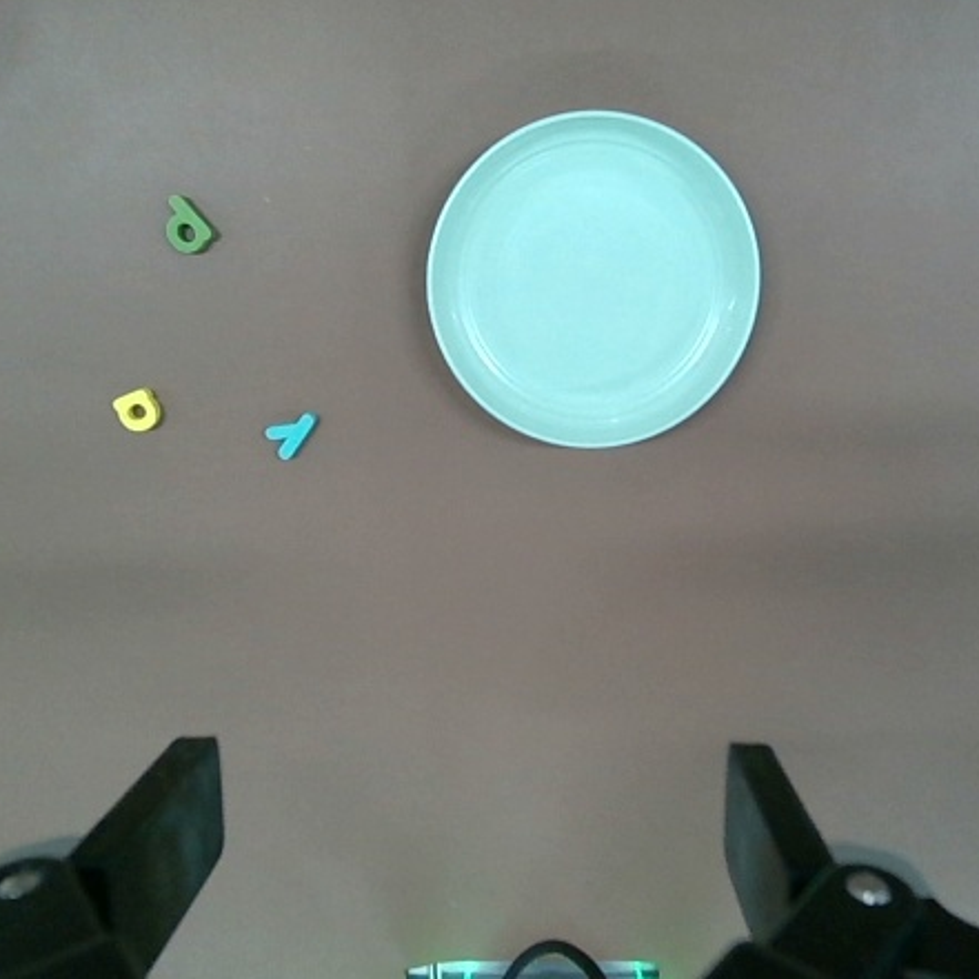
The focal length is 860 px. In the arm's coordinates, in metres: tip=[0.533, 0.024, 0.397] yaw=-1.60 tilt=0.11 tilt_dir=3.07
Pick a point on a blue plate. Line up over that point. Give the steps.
Blue plate: pixel (593, 256)
Where the gripper would land: (517, 410)
Error right in the image ≈ 0.048 m
Error up in the image ≈ 0.093 m
Image right, in the arm's axes = (cos(yaw), sin(yaw)) = (cos(-1.60), sin(-1.60)) = (-0.029, -1.000)
Image up, in the arm's axes = (-sin(yaw), cos(yaw)) = (1.000, -0.029)
Move = error right × image right + error up × image up = 0.048 × (-0.029, -1.000) + 0.093 × (1.000, -0.029) = (0.092, -0.051) m
Goal = tip + move = (0.533, 0.024) + (0.092, -0.051) = (0.625, -0.027) m
Distance to move = √(0.092² + (-0.051)²) = 0.105 m
Lined up to begin with (within 0.02 m)? 0.105 ≥ 0.02, so no
